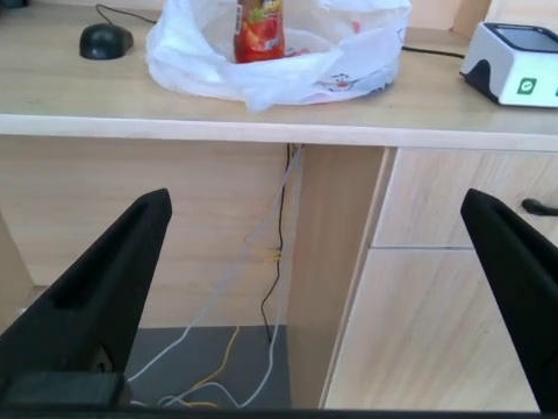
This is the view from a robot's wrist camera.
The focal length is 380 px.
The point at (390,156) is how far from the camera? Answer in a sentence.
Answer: The depth of the point at (390,156) is 0.394 m.
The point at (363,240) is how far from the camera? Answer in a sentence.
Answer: The depth of the point at (363,240) is 0.475 m.
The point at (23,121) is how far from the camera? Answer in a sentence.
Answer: The depth of the point at (23,121) is 0.341 m.
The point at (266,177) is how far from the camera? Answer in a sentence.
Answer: The depth of the point at (266,177) is 0.950 m.
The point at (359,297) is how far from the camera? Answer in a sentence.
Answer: The depth of the point at (359,297) is 0.526 m.
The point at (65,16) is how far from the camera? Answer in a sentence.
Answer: The depth of the point at (65,16) is 0.658 m.
